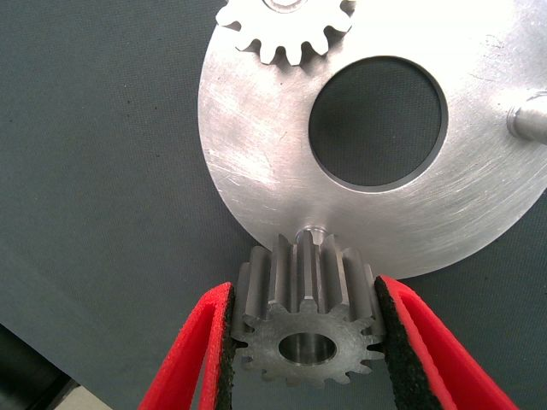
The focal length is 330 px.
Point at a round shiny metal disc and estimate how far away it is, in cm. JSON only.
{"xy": [413, 225], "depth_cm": 14.0}
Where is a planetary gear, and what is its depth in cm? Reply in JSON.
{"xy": [279, 23], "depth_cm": 9.1}
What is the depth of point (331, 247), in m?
0.095
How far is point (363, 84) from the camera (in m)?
0.125
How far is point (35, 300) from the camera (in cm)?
19.2
